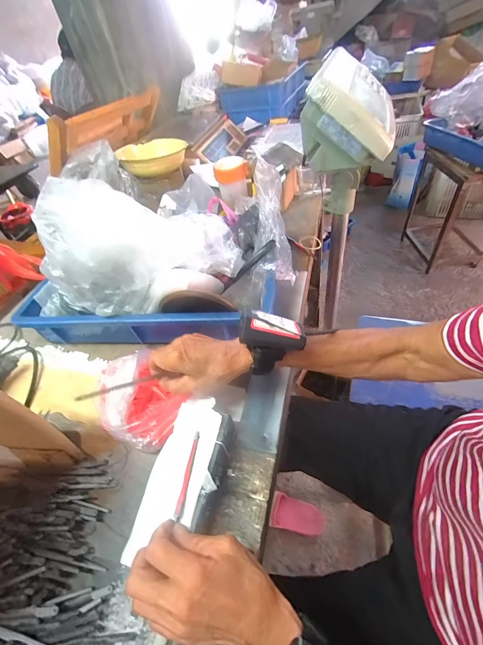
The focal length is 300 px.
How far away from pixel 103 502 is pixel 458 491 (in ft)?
1.214

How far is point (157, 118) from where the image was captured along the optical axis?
1.154 meters

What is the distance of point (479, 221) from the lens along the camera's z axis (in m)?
1.610

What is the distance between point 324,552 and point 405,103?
281.7 centimetres

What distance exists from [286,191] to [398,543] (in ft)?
2.347

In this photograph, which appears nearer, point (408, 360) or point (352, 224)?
point (408, 360)

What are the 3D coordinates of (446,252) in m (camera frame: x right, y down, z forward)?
(1.007, -0.341, 1.464)

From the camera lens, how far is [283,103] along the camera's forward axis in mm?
1175

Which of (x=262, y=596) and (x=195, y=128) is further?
(x=195, y=128)

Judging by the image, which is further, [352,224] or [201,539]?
[352,224]

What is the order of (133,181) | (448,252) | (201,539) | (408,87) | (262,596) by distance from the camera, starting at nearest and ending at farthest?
(262,596), (201,539), (133,181), (448,252), (408,87)

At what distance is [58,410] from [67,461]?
0.095m

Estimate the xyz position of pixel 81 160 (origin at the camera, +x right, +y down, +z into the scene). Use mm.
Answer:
(-378, -383, 704)

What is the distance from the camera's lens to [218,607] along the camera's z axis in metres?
0.218

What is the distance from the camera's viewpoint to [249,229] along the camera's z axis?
55.7cm

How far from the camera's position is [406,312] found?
1279mm

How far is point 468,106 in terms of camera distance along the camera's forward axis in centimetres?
121.6

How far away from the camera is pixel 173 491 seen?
0.993 ft

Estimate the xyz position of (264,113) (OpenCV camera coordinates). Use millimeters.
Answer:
(92, -844, 1204)

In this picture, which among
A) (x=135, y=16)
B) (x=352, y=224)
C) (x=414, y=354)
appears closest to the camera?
(x=414, y=354)

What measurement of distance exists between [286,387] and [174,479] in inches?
6.80

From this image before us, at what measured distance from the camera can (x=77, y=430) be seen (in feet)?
1.371

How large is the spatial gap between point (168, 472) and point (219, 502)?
6.6 cm
